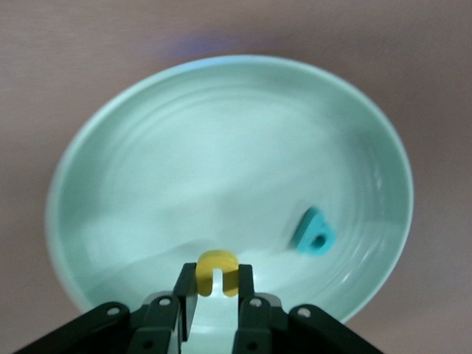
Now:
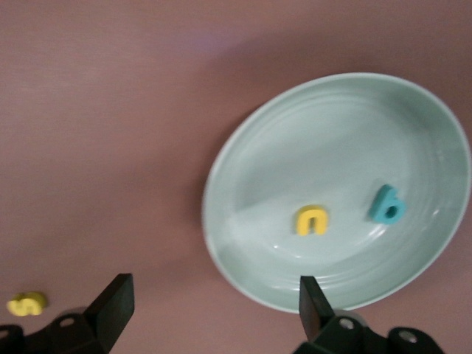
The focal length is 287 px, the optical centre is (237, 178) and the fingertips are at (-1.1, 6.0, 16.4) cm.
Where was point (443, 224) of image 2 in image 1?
[383, 255]
